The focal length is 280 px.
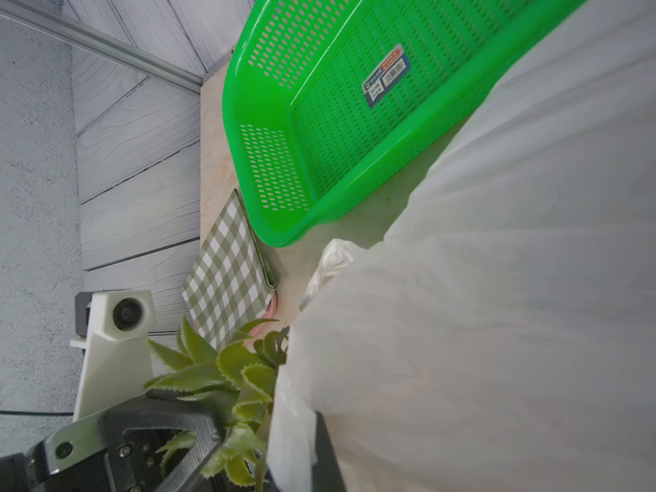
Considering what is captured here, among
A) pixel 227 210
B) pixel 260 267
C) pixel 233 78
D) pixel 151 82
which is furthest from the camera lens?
pixel 151 82

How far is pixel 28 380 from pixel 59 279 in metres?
0.177

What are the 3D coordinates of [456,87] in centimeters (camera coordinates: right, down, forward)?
(7.6, -8.7, 17.5)

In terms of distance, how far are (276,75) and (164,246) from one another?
44.9cm

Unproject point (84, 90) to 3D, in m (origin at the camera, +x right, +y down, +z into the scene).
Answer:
(-0.481, -0.285, 0.527)

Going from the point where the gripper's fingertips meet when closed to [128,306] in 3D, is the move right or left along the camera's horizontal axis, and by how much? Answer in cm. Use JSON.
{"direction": "left", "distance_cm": 13.2}

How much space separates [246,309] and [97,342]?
1.073ft

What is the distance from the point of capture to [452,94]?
0.582ft

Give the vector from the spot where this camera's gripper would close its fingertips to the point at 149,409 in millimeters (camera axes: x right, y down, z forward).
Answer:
(-94, 30, 51)

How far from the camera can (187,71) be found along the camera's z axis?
0.631 m

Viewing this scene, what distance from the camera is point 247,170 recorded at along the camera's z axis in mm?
346

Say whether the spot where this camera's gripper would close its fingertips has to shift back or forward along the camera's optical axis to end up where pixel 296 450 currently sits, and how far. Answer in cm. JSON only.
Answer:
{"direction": "back", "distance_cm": 2.1}

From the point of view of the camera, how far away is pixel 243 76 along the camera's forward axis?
37.0 cm

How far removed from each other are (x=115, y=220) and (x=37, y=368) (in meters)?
0.292

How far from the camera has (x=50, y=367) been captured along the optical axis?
480 millimetres

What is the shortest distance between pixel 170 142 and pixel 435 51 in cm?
58.9

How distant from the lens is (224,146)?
1.883ft

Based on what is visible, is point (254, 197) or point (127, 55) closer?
point (254, 197)

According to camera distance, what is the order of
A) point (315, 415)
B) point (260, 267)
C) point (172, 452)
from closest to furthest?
point (315, 415), point (172, 452), point (260, 267)

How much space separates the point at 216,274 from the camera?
0.575 meters

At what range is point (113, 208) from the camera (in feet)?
1.828

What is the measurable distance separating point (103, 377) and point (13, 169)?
1.783ft

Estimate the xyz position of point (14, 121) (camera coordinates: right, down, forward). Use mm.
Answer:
(-551, -204, 459)

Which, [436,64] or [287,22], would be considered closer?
[436,64]

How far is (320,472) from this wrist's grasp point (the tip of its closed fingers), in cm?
2.8

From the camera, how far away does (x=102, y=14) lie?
1.616 feet
